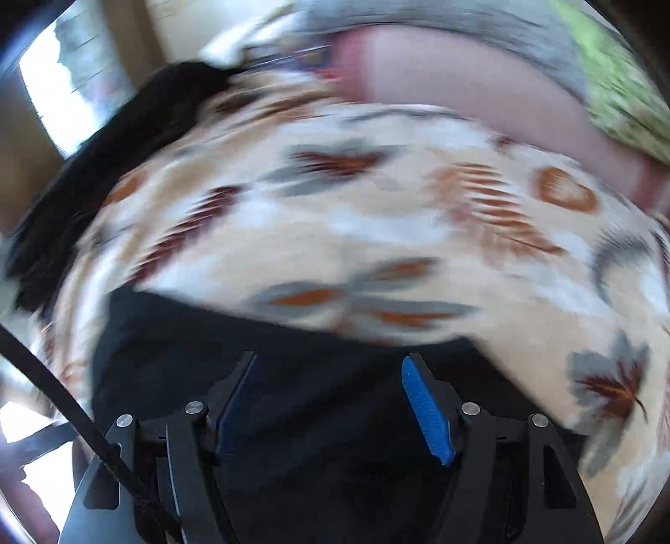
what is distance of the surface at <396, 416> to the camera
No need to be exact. 13 centimetres
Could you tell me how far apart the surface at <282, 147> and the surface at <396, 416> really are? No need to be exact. 34 centimetres
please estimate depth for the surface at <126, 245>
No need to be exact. 24 centimetres
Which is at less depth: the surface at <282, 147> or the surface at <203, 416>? The surface at <203, 416>
